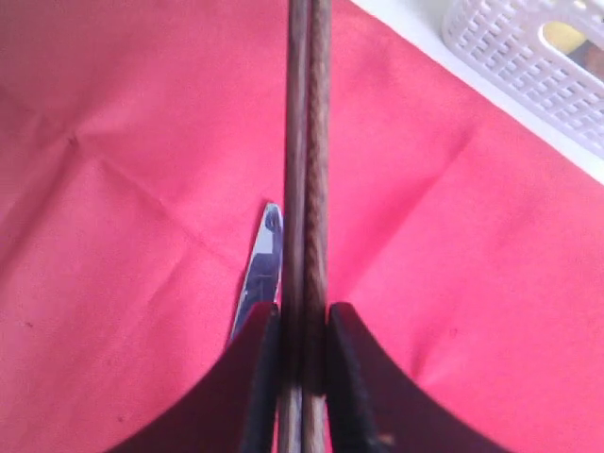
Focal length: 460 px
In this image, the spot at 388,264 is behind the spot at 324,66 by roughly 5.0 inches.
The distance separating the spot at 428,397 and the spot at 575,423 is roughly 7.8 inches.
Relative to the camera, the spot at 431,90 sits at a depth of 9.3 inches.
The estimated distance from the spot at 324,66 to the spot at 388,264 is 5.7 inches.
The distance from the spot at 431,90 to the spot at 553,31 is 2.3 inches.
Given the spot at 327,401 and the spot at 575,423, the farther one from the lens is the spot at 575,423.
